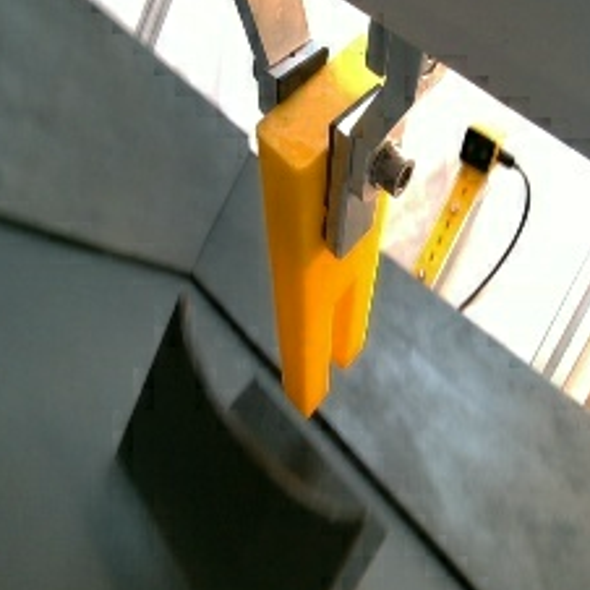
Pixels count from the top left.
Q: Can you estimate how far the spot at pixel 455,24 is from the spot at pixel 199,110, in cm? Reply in plain English.
A: My estimate is 53 cm.
Q: Camera distance of the spot at pixel 3,275, in cm? Reply in plain English.
A: Close to 28 cm.
Q: How far away does the spot at pixel 280,390 sit from the point where this was shot, in cm? Reply in plain English.
A: Roughly 42 cm from the viewpoint.
Q: the spot at pixel 204,280 vs the spot at pixel 199,69, which is further away
Reply in plain English.
A: The spot at pixel 199,69 is the farther one.
